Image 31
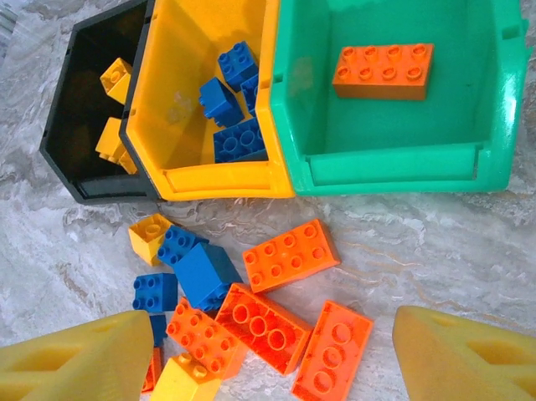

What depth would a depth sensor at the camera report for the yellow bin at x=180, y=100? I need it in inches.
11.2 inches
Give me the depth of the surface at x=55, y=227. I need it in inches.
15.5 inches
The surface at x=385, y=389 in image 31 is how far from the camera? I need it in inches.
7.7 inches
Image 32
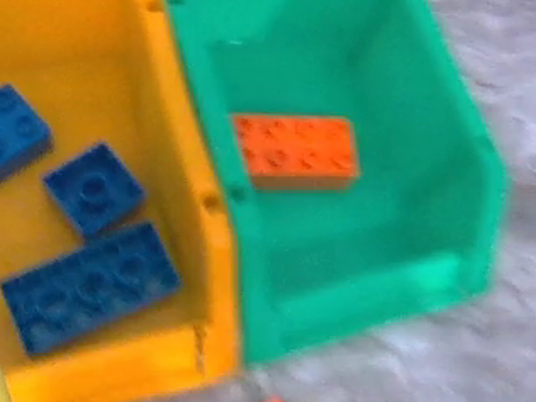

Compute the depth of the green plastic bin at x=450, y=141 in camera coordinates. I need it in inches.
11.6 inches
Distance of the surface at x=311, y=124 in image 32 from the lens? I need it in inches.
12.9 inches
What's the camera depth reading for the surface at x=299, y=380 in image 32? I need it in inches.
12.1 inches
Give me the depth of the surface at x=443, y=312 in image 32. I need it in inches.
13.1 inches
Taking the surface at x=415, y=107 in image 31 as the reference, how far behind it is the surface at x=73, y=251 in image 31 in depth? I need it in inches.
5.4 inches
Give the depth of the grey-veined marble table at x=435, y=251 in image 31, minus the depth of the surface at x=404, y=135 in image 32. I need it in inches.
-5.0 inches
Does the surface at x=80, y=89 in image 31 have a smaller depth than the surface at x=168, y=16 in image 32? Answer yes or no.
no
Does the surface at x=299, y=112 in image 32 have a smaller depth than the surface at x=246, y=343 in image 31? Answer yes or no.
no
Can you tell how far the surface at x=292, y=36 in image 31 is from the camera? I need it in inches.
7.8 inches
